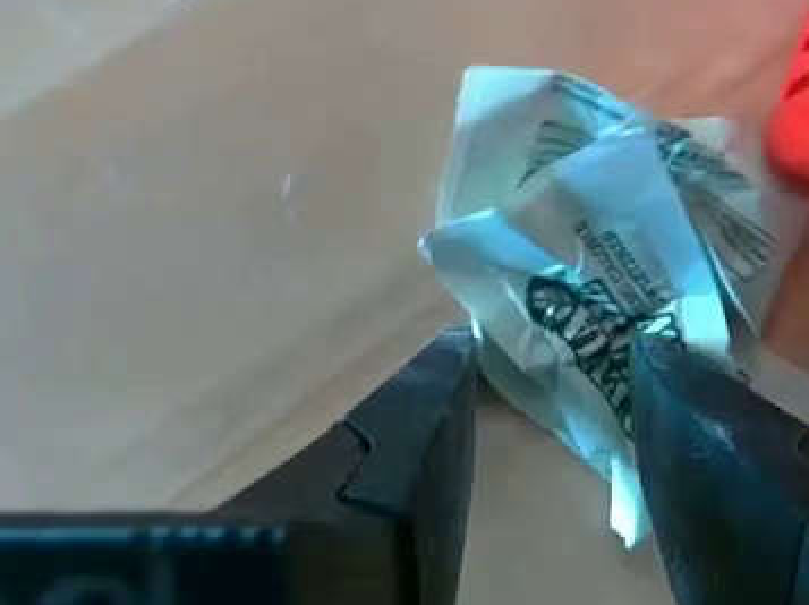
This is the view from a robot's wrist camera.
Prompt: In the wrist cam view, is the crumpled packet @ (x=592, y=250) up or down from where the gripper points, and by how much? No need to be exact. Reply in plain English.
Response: Just 2 centimeters up.

